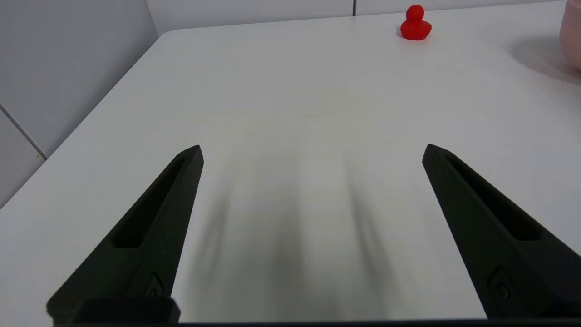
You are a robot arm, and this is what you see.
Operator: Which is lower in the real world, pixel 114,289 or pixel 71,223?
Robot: Pixel 71,223 is lower.
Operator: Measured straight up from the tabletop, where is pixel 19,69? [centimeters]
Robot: Its height is 7.6 centimeters.
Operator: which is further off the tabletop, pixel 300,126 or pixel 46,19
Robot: Pixel 46,19 is higher.
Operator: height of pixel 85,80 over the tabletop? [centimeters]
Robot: Its height is 2.5 centimeters.
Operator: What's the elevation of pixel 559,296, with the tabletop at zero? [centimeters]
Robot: Its height is 11.3 centimeters.
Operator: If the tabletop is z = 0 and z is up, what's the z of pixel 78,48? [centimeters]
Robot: It's 5.9 centimeters up.
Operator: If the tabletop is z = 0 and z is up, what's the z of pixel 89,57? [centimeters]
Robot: It's 4.2 centimeters up.
